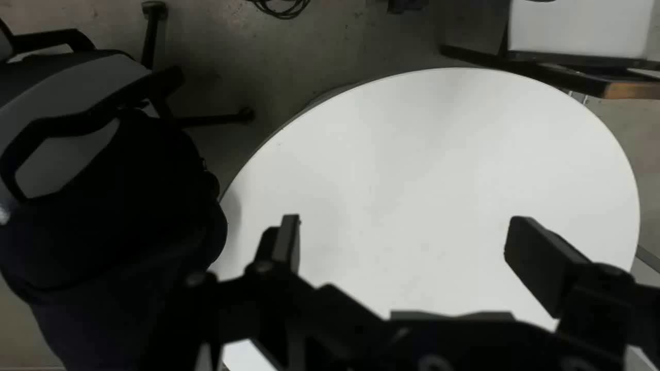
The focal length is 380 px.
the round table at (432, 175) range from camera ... 0.630 m
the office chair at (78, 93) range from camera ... 0.629 m
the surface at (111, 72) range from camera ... 0.765 m
